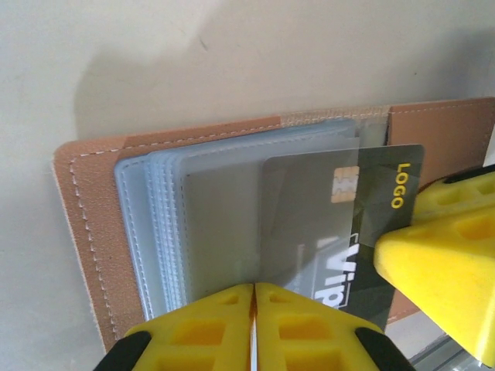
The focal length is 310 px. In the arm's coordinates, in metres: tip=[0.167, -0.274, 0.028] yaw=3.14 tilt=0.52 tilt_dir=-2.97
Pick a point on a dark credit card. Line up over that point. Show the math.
Dark credit card: pixel (371, 224)
Where the gripper would land: (233, 274)
Offset right in the picture ≈ 0.043 m
Offset up in the picture ≈ 0.016 m
Picture right, in the arm's axes = (cos(yaw), sin(yaw)) = (cos(3.14), sin(3.14)) = (-1.000, 0.002)
Picture up, in the arm's axes = (-sin(yaw), cos(yaw)) = (-0.002, -1.000)
Move = offset right · picture right + offset up · picture up = 0.043 · (-1.000, 0.002) + 0.016 · (-0.002, -1.000) = (-0.043, -0.016) m
Target = tip + move = (0.167, -0.274) + (-0.043, -0.016) = (0.124, -0.290) m
Length of the move = √((-0.043)² + (-0.016)²) = 0.046 m
Lined up before the move (within 0.02 m)? 0.046 ≥ 0.02, so no
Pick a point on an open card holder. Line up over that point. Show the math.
Open card holder: pixel (77, 232)
Where the gripper would land: (233, 274)
Offset right in the picture ≈ -0.042 m
Offset up in the picture ≈ 0.031 m
Picture right, in the arm's axes = (cos(yaw), sin(yaw)) = (cos(3.14), sin(3.14)) = (-1.000, 0.002)
Picture up, in the arm's axes = (-sin(yaw), cos(yaw)) = (-0.002, -1.000)
Move = offset right · picture right + offset up · picture up = -0.042 · (-1.000, 0.002) + 0.031 · (-0.002, -1.000) = (0.042, -0.031) m
Target = tip + move = (0.167, -0.274) + (0.042, -0.031) = (0.209, -0.305) m
Length of the move = √(0.042² + (-0.031)²) = 0.052 m
Lined up before the move (within 0.02 m)? 0.052 ≥ 0.02, so no
